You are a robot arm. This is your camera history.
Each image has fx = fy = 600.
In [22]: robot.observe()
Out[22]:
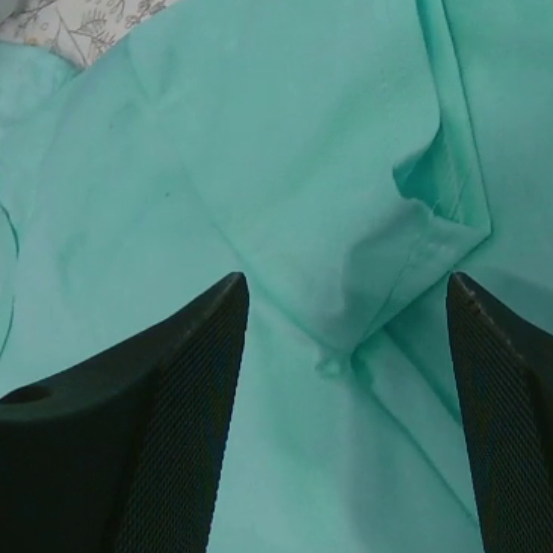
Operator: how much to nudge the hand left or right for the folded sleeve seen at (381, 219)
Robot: It comes to 1.1 cm right.
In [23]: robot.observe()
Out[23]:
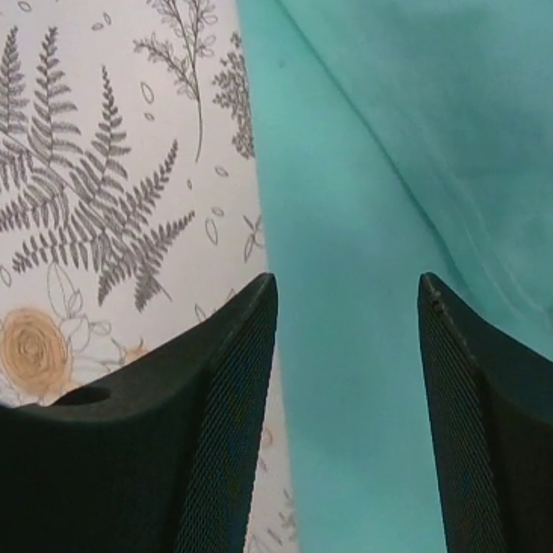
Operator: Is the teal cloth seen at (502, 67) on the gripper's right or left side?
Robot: Right, as far as I can tell.
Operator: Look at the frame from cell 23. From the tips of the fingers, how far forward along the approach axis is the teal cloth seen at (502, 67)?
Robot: 7.2 cm forward.
